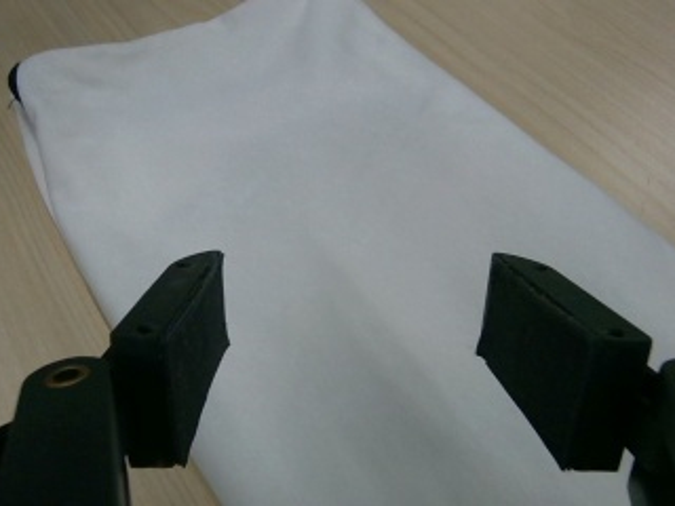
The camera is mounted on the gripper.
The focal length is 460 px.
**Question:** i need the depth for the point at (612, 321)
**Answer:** ~7.2 centimetres.

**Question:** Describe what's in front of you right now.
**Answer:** I see a pale fabric item lying on a light wood-grain surface, with my dark gripper fingers apart above it.

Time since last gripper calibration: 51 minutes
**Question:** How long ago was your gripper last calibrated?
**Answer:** 51 minutes ago.

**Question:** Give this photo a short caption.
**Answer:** A robot gripper hovers open over a white cloth on a wooden table.

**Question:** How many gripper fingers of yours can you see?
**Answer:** Two.

